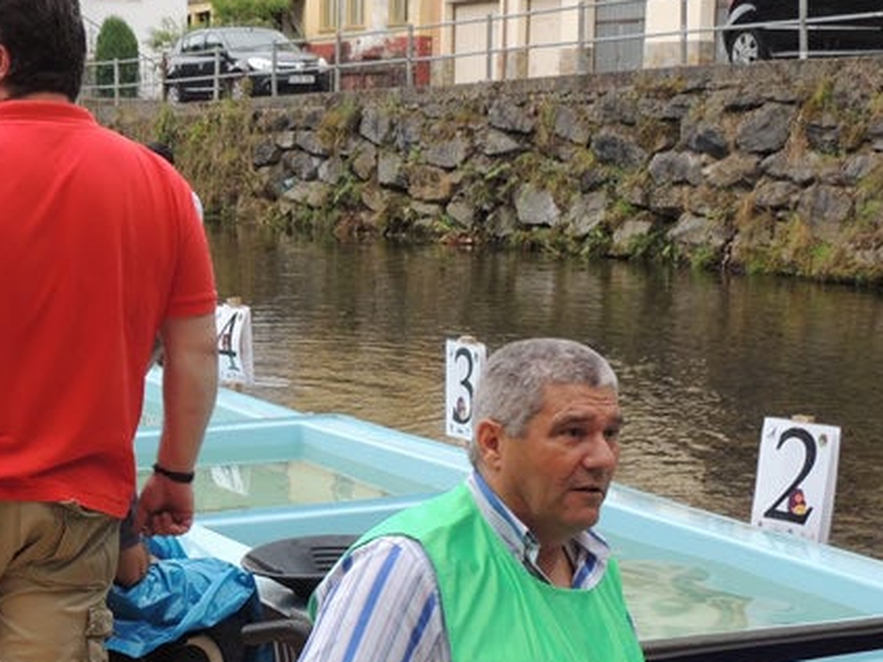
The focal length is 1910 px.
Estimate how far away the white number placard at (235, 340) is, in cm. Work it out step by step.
Endpoints: (233, 302), (238, 388)
Actual span: about 35.1 cm
Span in pixels = sqrt((238 - 233)^2 + (388 - 302)^2) = 86 px
Depth = focal length * actual span / span in pixels = 1910 * 35.1 / 86 = 779.5 cm
